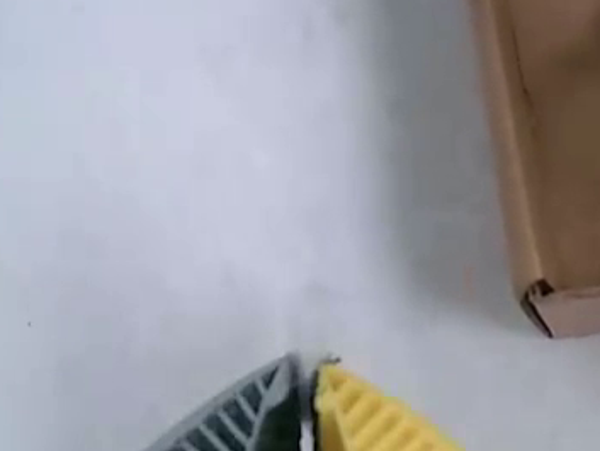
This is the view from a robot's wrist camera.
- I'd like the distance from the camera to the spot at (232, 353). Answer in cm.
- 19.8 cm
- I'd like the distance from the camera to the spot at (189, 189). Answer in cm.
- 21.8 cm
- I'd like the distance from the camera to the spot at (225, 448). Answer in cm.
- 10.8 cm
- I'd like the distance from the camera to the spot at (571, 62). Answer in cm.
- 18.3 cm
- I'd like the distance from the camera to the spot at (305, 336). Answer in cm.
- 19.1 cm
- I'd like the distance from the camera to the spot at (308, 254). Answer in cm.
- 19.8 cm
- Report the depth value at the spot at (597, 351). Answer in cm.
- 16.3 cm
